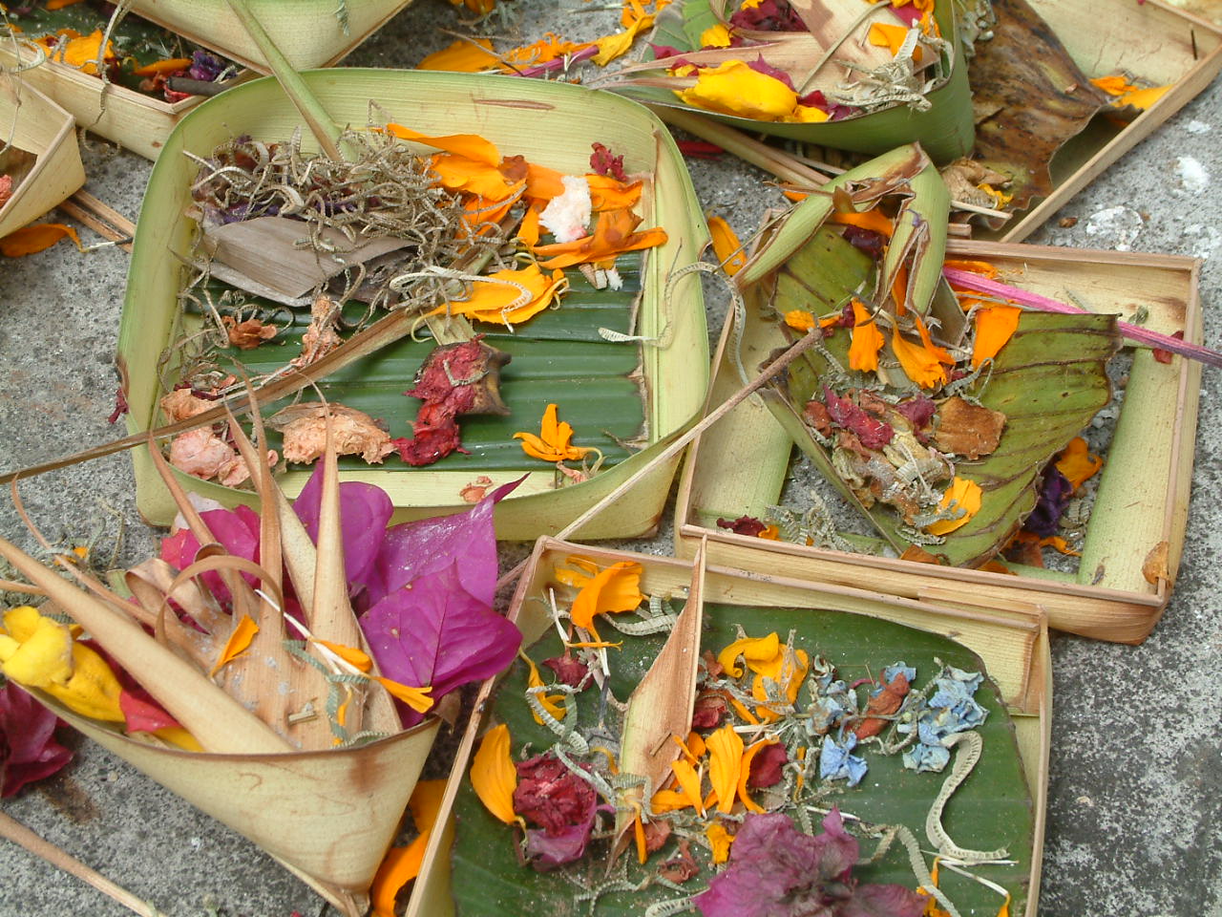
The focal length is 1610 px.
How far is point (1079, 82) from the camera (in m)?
0.466
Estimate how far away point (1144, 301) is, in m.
0.425
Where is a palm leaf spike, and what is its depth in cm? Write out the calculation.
Pixel: (270, 620)
Endpoints: (251, 405), (295, 742)
Apparent size = √((295 − 251)² + (742 − 405)²) = 340 px
True size ≈ 7.4 cm
Distance from the camera = focal length × true size ÷ apparent size = 1610 × 7.4 ÷ 340 = 35.0 cm
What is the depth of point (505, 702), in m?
0.369
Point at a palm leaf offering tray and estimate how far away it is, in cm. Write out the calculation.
Pixel: (423, 296)
Endpoints: (135, 271), (702, 321)
Apparent size = √((702 − 135)² + (321 − 271)²) = 569 px
True size ≈ 15.2 cm
Distance from the camera = focal length × true size ÷ apparent size = 1610 × 15.2 ÷ 569 = 43.0 cm
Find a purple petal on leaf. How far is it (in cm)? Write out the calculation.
Pixel: (439, 633)
Endpoints: (361, 624), (518, 645)
Apparent size = √((518 − 361)² + (645 − 624)²) = 158 px
True size ≈ 3.5 cm
Distance from the camera = focal length × true size ÷ apparent size = 1610 × 3.5 ÷ 158 = 35.7 cm
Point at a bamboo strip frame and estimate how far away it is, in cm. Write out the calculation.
Pixel: (1129, 490)
Endpoints: (679, 553), (1195, 417)
Apparent size = √((1195 − 679)² + (553 − 417)²) = 534 px
True size ≈ 13.1 cm
Distance from the camera = focal length × true size ÷ apparent size = 1610 × 13.1 ÷ 534 = 39.5 cm
